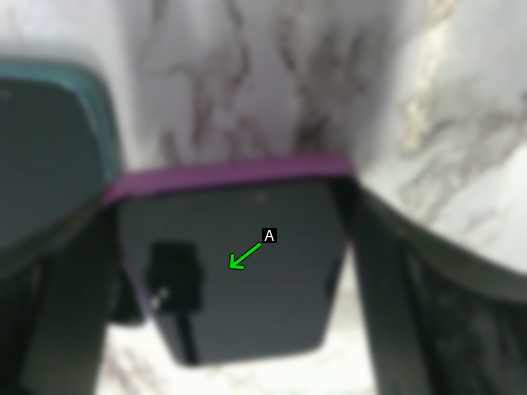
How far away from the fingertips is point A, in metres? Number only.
0.025
